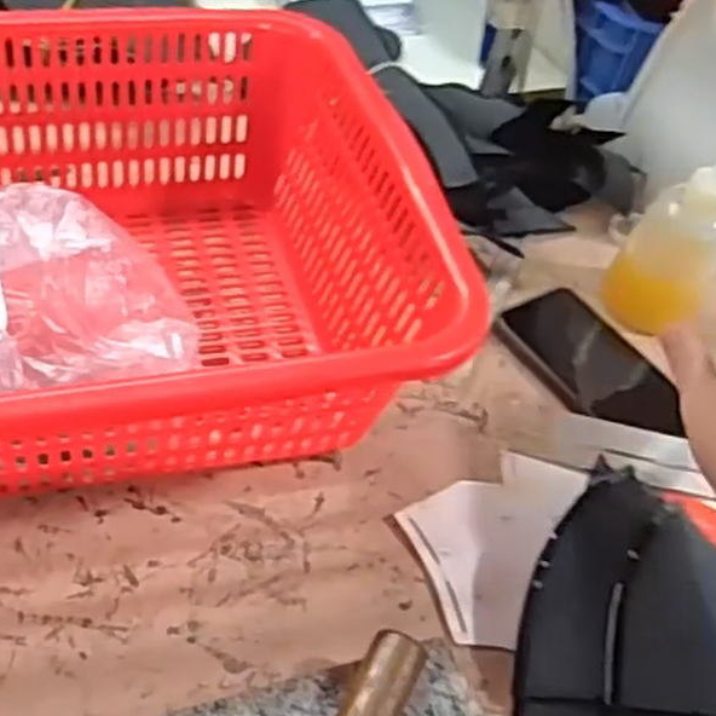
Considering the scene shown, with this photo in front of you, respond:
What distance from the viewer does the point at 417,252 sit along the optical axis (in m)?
0.534

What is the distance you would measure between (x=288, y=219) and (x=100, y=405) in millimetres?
297

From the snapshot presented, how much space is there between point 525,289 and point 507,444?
14.6 cm

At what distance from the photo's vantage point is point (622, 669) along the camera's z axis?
18.68 inches

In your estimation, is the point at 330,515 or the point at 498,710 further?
the point at 330,515

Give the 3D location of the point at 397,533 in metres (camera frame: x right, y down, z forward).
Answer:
(0.021, 0.103, 0.542)

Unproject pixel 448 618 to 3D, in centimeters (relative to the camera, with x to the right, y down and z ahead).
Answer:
(4.8, 14.3, 50.9)

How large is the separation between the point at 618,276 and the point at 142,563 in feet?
1.312

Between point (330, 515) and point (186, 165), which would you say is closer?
point (330, 515)

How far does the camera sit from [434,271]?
0.519m

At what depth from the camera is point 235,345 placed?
1.979ft

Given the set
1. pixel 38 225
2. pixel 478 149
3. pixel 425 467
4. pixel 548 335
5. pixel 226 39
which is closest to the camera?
pixel 38 225

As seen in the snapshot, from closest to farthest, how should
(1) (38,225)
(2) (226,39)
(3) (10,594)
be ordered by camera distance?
(3) (10,594), (1) (38,225), (2) (226,39)

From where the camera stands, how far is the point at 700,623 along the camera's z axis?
50.4cm

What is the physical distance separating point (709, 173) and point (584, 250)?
121 millimetres

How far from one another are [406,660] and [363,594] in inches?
2.58

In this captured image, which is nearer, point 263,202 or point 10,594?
point 10,594

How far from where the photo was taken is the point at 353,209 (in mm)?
602

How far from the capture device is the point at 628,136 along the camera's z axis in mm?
778

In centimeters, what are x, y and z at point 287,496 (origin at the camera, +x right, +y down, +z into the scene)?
(-4.3, 8.3, 54.6)

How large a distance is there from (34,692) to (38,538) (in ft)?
0.290

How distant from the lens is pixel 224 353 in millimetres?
596

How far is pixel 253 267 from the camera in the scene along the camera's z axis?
0.665 m
